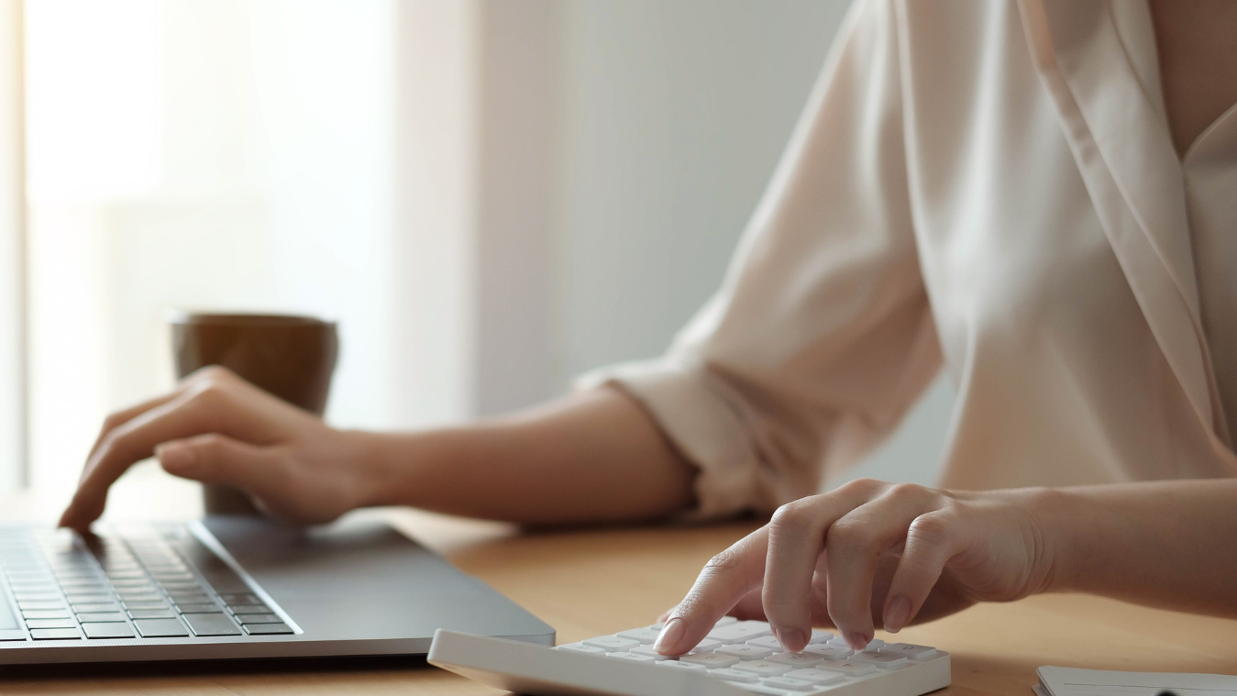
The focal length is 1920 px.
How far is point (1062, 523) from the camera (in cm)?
75.9
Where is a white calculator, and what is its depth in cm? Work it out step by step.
Location: (708, 676)
Endpoints: (427, 658), (946, 685)
Apparent size = sqrt((946 - 427)^2 + (685 - 658)^2) = 520 px
Real size: about 17.8 cm
Depth = focal length * real size / apparent size = 1920 * 17.8 / 520 = 65.7 cm
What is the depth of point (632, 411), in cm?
108.1
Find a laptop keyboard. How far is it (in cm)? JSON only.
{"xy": [107, 587], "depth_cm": 79.4}
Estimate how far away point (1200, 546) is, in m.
0.773
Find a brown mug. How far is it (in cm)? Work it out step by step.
Location: (259, 363)
Endpoints: (222, 513), (270, 314)
Apparent size = sqrt((270 - 222)^2 + (513 - 314)^2) = 205 px
Real size: about 11.1 cm
Depth = focal length * real size / apparent size = 1920 * 11.1 / 205 = 104.0 cm
